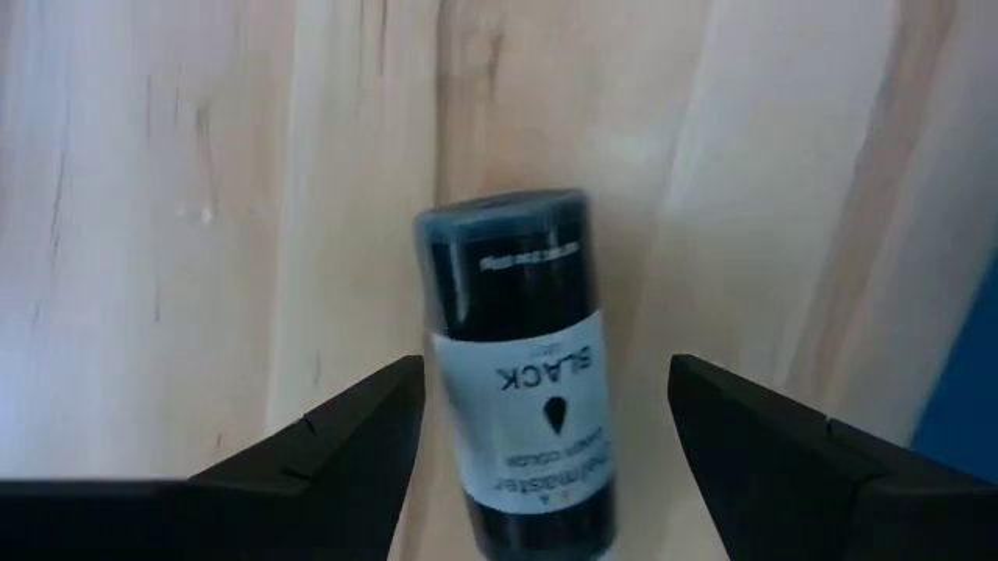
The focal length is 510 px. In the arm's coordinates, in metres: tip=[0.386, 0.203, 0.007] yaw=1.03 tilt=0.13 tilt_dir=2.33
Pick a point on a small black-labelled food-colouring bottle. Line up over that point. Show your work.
Small black-labelled food-colouring bottle: at (524, 407)
Where the gripper would land: (550, 373)
Error right in the picture ≈ -0.007 m
Error up in the picture ≈ -0.001 m
Picture right, in the arm's axes = (cos(yaw), sin(yaw)) = (cos(1.03), sin(1.03)) = (0.515, 0.857)
Picture up, in the arm's axes = (-sin(yaw), cos(yaw)) = (-0.857, 0.515)
Move = error right × picture right + error up × picture up = -0.007 × (0.515, 0.857) + (-0.001) × (-0.857, 0.515) = (-0.003, -0.007) m
Target = tip + move = (0.386, 0.203) + (-0.003, -0.007) = (0.383, 0.196) m
Length of the move = √((-0.003)² + (-0.007)²) = 0.008 m
Lined up before moving (within 0.02 m)? 0.008 < 0.02, so yes
